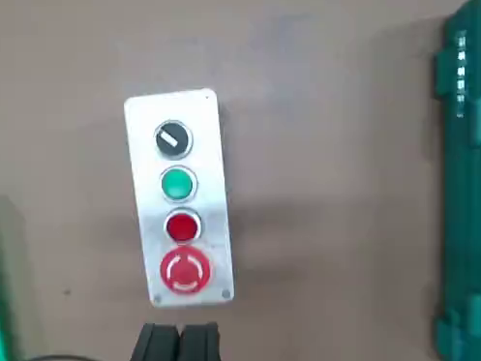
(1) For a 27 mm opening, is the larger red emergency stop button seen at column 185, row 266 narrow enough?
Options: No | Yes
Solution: No
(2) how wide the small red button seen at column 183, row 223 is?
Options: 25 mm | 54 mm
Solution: 25 mm
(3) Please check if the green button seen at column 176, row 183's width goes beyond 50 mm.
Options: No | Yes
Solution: No
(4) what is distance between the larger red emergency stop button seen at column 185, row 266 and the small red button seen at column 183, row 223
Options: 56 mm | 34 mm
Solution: 34 mm
